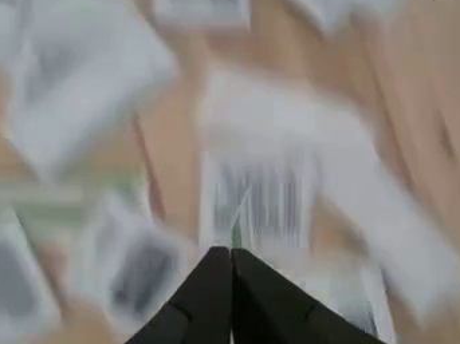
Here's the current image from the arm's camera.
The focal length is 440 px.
Am I right that the plain white packet at (97, 66) is wider than 20 cm? (Y/N)

N

Guess how far the plain white packet at (97, 66) is from the lens. Give it in cm. Reply in plain English.

Looks like 21.6 cm.

